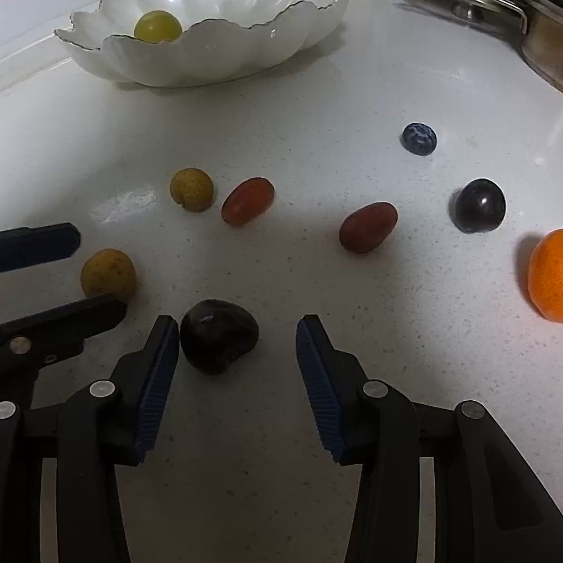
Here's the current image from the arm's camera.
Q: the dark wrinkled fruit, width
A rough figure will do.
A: 3 centimeters
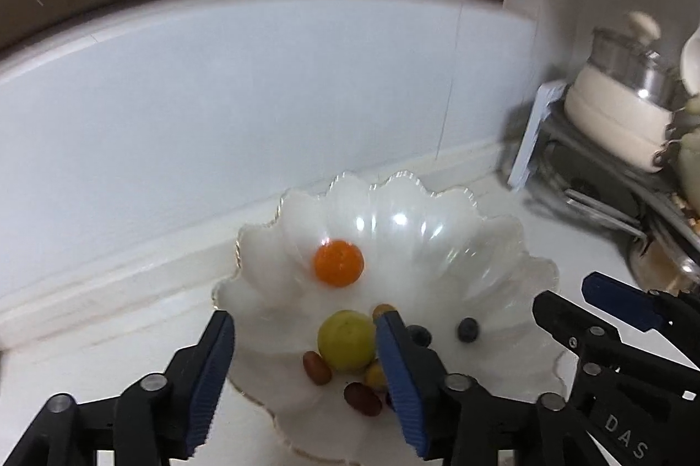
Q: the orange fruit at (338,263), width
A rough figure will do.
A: 5 centimeters
